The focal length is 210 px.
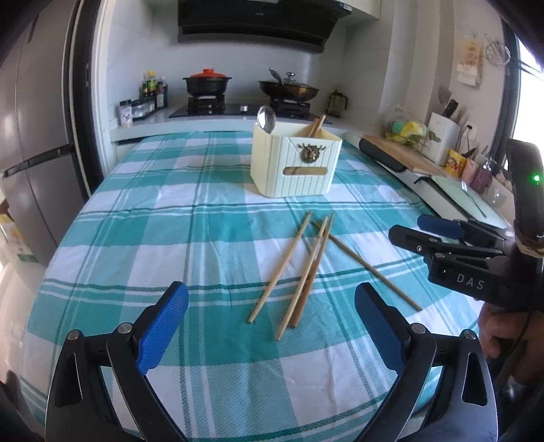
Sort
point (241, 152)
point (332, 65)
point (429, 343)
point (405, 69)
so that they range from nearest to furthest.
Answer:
1. point (429, 343)
2. point (241, 152)
3. point (405, 69)
4. point (332, 65)

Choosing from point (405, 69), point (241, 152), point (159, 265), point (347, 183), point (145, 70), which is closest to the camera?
point (159, 265)

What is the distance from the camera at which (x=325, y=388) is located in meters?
0.151

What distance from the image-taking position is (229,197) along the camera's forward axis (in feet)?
1.284

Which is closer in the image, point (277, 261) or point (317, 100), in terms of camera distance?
point (277, 261)

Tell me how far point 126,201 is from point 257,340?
35.7 centimetres

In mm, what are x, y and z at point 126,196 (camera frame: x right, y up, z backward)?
(-300, 61, -361)

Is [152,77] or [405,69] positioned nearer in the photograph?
[405,69]

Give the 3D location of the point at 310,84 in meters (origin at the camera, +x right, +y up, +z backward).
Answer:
(0.268, 0.941, -1.160)

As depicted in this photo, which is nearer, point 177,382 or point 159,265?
point 177,382

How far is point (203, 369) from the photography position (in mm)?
157

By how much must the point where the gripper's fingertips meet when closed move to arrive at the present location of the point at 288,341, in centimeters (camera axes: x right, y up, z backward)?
(1.8, -8.5, -6.2)

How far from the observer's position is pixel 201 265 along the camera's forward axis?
0.852ft

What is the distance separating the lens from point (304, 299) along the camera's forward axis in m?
0.233

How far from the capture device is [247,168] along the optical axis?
49.8 cm

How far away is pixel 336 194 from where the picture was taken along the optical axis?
45.1cm

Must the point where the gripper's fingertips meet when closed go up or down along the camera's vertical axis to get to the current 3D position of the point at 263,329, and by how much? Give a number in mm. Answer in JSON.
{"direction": "down", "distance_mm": 75}

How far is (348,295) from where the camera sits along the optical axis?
246 mm

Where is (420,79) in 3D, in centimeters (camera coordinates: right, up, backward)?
(79.2, 77.0, -69.1)

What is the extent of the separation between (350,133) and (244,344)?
902mm

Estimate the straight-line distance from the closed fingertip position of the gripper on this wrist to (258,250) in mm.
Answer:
165

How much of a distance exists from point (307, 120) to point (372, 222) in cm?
69.5

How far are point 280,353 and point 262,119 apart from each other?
41.9 cm

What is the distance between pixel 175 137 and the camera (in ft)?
2.189

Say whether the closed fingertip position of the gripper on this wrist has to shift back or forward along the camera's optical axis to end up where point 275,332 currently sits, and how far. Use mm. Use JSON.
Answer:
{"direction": "forward", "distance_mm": 70}

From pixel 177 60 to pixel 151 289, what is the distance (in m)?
1.328

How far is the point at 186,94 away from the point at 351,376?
1.438 meters
